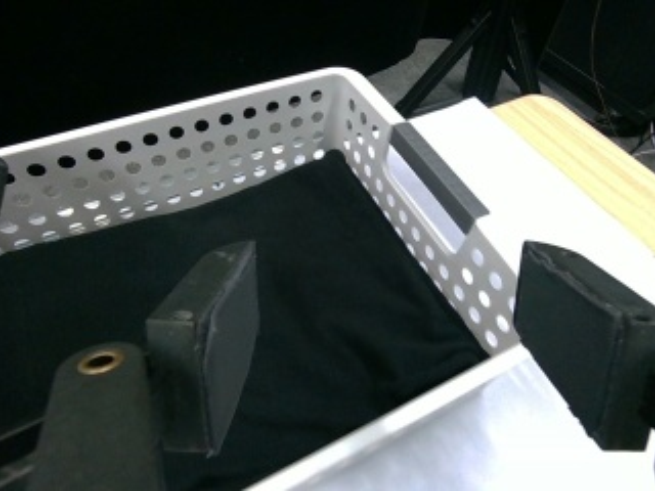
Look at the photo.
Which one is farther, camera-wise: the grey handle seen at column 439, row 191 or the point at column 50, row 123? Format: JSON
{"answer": "point at column 50, row 123"}
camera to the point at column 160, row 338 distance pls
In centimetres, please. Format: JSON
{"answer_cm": 6.7}
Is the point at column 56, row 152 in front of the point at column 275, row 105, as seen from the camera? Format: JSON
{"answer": true}
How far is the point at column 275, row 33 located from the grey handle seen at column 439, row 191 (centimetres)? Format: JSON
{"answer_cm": 98.5}
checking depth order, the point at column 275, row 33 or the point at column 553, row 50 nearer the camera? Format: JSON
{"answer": "point at column 275, row 33"}
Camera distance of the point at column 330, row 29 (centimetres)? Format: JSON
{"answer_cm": 114.5}
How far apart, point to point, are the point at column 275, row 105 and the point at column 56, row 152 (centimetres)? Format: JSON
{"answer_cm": 12.5}
